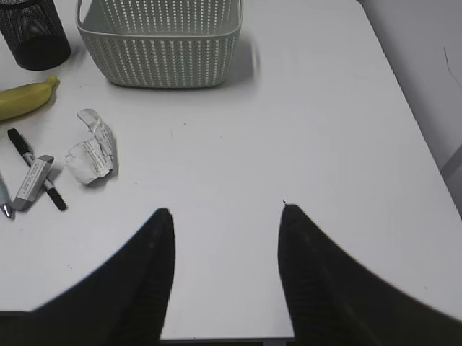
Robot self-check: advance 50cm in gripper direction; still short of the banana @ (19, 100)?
No
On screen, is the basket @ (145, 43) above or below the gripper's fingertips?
The basket @ (145, 43) appears above the gripper's fingertips in the picture.
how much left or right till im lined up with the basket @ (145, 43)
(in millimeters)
Looks like 91mm to the left.
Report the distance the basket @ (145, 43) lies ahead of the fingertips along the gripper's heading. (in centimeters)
About 33.7cm along the axis.
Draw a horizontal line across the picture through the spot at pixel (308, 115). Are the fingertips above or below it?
In the picture, the fingertips are below the spot at pixel (308, 115).
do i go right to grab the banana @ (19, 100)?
No
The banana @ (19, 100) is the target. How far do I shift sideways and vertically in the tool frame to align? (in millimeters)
Move the gripper 248mm to the left and 41mm down.
